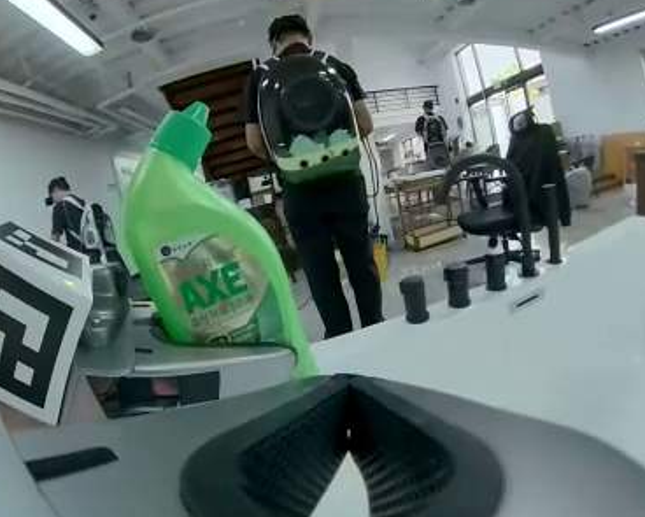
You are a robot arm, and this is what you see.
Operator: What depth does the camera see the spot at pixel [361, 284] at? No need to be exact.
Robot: about 1.2 meters
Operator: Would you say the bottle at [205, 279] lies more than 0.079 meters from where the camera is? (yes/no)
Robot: yes
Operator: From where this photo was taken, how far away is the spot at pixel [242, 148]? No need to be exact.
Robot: about 4.2 meters
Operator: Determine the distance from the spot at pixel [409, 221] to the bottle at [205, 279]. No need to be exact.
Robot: about 2.8 meters
